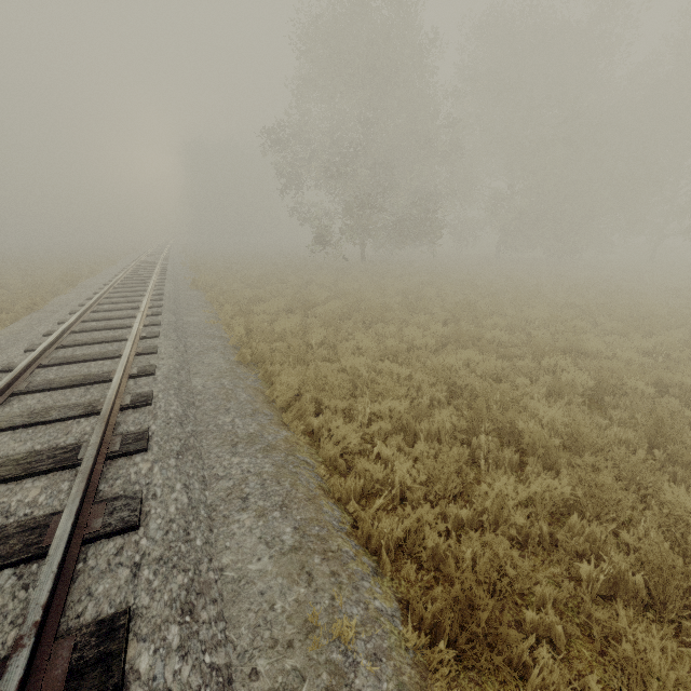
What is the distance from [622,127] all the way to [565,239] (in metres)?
8.51

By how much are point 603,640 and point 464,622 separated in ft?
3.57

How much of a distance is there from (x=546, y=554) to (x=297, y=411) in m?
3.64

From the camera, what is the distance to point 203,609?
8.04 feet

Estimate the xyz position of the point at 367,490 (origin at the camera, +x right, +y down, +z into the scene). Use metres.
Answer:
(0.27, 1.80, 4.28)

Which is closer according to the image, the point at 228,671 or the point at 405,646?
the point at 228,671

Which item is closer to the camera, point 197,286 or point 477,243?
point 197,286

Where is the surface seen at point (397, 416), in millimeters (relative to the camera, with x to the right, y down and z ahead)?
(816, 1102, 5383)

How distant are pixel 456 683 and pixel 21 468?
14.8 feet

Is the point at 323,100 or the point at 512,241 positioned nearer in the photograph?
the point at 323,100

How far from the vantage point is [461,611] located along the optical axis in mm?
2570

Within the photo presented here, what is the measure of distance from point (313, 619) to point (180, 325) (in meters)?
8.84

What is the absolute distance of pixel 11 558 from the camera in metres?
2.66

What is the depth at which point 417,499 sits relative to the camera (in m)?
4.07

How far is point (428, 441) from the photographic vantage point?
5305 mm

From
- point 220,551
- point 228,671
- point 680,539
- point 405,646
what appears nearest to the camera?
point 228,671

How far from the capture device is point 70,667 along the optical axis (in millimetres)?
2004

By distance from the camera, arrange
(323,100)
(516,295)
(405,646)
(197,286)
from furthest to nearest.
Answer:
(323,100) > (197,286) > (516,295) > (405,646)

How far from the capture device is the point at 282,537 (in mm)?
3115

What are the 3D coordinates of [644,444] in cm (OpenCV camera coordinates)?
(412, 136, 477)

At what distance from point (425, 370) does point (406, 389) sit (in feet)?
2.79
